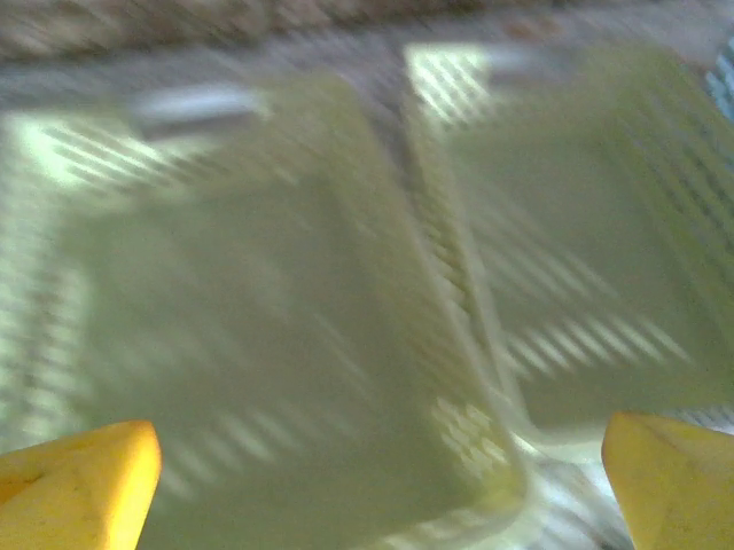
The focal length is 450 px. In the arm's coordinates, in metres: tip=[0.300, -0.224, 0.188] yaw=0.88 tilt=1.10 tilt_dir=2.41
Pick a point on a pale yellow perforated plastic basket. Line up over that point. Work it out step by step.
Pale yellow perforated plastic basket: at (575, 182)
Spot straight below the gripper: (355, 536)
Offset right in the picture ≈ 0.178 m
Offset up in the picture ≈ 0.254 m
Picture right, in the arm's axes = (cos(yaw), sin(yaw)) = (cos(0.88), sin(0.88)) = (0.637, 0.771)
Picture up, in the arm's axes = (-sin(yaw), cos(yaw)) = (-0.771, 0.637)
Move = offset right * picture right + offset up * picture up = 0.178 * (0.637, 0.771) + 0.254 * (-0.771, 0.637) = (-0.082, 0.299) m
Goal = tip + move = (0.300, -0.224) + (-0.082, 0.299) = (0.218, 0.075) m
Length of the move = sqrt((-0.082)^2 + 0.299^2) = 0.310 m
Lined up before the move (within 0.02 m)? 0.310 >= 0.02, so no
